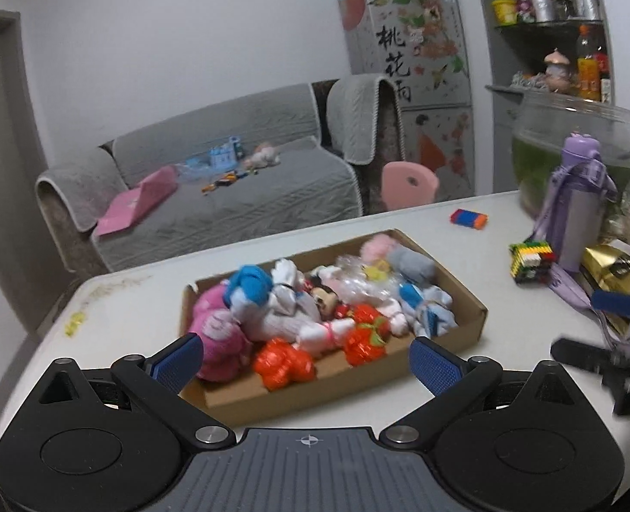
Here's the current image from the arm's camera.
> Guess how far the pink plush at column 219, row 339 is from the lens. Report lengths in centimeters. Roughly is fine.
31
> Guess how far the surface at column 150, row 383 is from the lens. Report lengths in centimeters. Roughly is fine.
8
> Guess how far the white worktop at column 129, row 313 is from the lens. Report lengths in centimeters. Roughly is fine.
49
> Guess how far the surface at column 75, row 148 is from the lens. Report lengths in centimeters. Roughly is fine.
151
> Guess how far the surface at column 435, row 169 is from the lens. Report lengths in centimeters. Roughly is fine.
149
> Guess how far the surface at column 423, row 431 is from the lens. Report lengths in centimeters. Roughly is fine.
6
